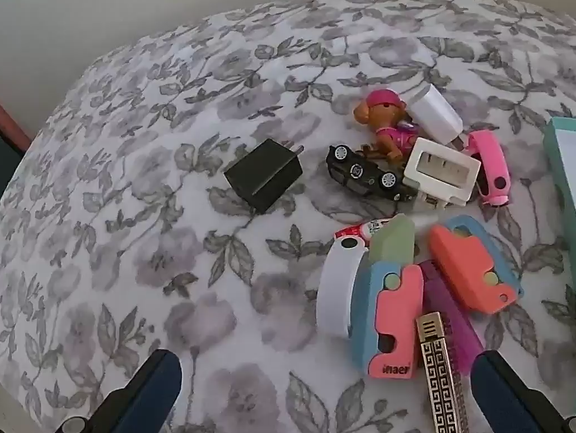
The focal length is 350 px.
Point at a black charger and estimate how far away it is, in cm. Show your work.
Pixel: (264, 178)
Edges: (239, 197), (289, 149)
Apparent size = sqrt((289 - 239)^2 + (197 - 149)^2) = 69 px
Physical size ≈ 5.5 cm
Distance from the camera = focal length * physical size / apparent size = 350 * 5.5 / 69 = 27.9 cm
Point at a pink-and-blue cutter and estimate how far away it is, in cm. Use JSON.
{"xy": [387, 317], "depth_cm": 19.6}
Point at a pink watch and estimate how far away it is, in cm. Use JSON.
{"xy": [490, 171], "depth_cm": 20.2}
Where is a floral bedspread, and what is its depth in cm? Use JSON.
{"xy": [112, 217], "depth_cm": 32.6}
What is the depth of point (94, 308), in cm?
28.0
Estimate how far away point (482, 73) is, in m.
0.297
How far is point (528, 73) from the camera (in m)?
0.286
